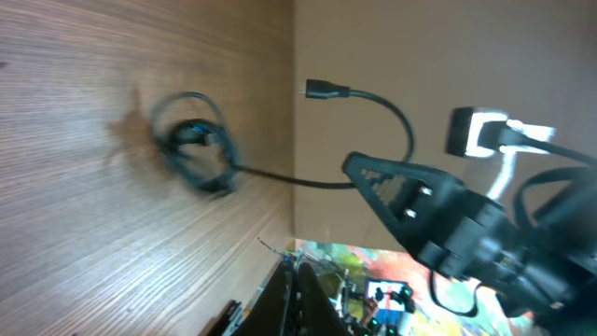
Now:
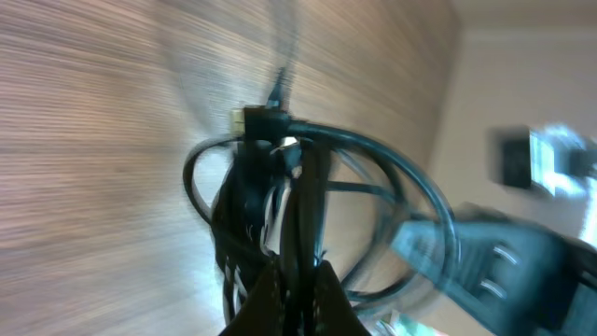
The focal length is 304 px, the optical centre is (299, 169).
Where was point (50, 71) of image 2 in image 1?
out of view
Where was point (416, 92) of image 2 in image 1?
[256, 30]
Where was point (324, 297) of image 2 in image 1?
on the gripper
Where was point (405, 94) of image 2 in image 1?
[243, 33]
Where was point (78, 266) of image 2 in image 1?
out of view
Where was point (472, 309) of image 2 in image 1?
moved
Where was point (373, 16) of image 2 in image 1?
out of view
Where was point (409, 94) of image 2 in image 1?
[249, 33]
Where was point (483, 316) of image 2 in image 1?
moved
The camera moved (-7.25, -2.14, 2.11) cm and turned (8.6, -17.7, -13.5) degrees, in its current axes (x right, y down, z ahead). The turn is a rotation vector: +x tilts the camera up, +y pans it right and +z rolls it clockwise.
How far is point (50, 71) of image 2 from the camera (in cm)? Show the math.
In image 1: out of view, so can't triangulate
Estimated depth ≈ 16.1 cm
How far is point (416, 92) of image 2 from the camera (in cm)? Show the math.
In image 1: (256, 30)
Lens distortion: small
With the camera's turn undone = (256, 30) rotated by (-8.6, 17.7, 13.5) degrees = (377, 85)
Shift in x = 377 - 416 = -39 px
Pixels from centre = 377 - 299 = 78 px
Depth = (focal length × move right - pixels from centre × move ahead) / shift = (304 × (-7.25) - 78 × 2.11) / (-39) = (-2204 - 164.58) / (-39) = -2368.58 / (-39) = 60.7 cm
